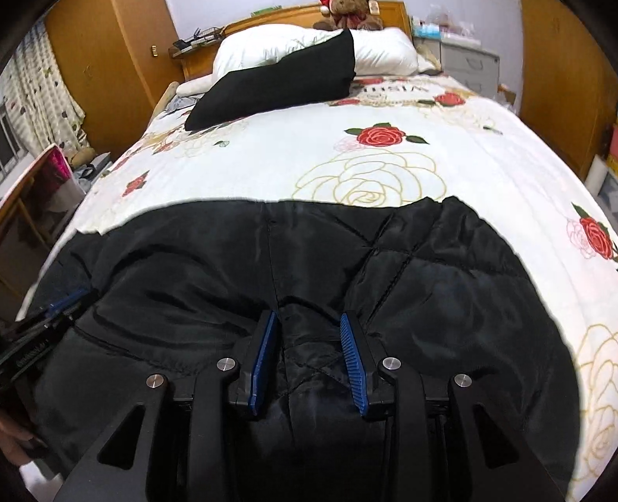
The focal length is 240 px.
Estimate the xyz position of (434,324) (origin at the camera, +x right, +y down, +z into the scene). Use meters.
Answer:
(0.072, 0.042, 0.120)

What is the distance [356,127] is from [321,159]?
13.5 cm

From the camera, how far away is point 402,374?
0.223 ft

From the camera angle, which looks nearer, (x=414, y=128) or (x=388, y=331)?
(x=388, y=331)

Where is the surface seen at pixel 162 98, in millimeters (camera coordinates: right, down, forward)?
(-844, -893, 986)

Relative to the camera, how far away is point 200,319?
0.436ft

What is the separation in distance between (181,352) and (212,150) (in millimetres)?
459

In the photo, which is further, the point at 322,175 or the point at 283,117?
the point at 283,117

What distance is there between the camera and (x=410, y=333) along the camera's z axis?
12.0 cm

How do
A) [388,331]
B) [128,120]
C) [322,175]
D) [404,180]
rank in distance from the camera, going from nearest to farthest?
[388,331], [404,180], [322,175], [128,120]

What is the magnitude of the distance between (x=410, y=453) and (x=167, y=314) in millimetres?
150

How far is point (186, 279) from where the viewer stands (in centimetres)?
14.2

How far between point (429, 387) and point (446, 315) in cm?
7.0

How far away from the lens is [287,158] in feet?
1.188

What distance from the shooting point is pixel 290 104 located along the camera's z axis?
1.855 ft

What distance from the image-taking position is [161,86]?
971mm

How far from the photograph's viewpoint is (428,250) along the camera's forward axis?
15.0 centimetres

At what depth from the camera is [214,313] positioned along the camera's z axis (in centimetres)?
13.6

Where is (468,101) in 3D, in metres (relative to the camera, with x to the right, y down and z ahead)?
(0.443, -0.419, 0.461)

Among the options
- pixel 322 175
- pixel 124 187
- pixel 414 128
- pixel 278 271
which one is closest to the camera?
pixel 278 271

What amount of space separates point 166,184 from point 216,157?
0.388 ft

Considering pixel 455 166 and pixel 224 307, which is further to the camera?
pixel 455 166

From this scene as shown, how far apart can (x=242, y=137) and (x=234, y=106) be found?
0.665 feet
